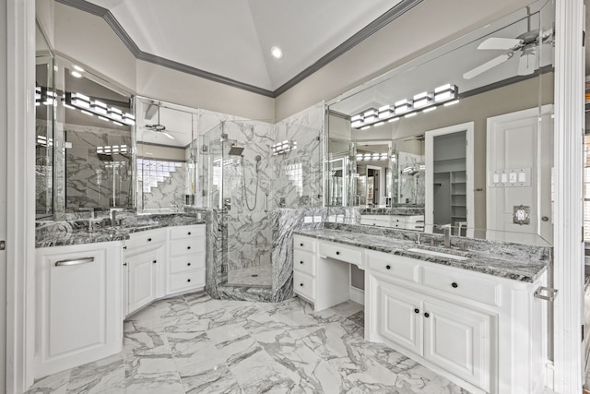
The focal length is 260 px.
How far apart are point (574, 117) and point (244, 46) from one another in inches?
153

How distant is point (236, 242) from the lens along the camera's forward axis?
3801 millimetres

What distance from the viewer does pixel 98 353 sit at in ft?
6.39

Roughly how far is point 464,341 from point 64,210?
11.3 feet

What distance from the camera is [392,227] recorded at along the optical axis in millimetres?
2688

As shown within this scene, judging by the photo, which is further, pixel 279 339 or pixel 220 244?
pixel 220 244

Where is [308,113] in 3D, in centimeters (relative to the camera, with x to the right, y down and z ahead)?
(20, -124, 386)

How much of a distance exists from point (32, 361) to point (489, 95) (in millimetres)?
3706

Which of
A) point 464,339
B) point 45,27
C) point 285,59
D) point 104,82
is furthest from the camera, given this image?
point 285,59

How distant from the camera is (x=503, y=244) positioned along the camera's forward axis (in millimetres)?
1897

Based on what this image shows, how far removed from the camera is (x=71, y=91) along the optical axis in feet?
8.36

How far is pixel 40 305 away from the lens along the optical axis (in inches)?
68.2

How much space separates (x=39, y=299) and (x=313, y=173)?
119 inches

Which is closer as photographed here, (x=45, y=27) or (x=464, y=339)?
(x=464, y=339)

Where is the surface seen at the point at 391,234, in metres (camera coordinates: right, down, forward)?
(1.00, 0.39, 2.67)

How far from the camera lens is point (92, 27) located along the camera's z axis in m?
2.74

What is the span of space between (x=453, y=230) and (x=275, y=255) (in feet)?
6.00

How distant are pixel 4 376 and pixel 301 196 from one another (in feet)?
10.6

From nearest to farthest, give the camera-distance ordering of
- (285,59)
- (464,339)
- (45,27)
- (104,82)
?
(464,339), (45,27), (104,82), (285,59)

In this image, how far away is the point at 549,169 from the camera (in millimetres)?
1710

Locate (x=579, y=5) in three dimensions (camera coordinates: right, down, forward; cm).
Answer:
(178, -120, 162)

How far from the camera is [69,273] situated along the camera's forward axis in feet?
5.98
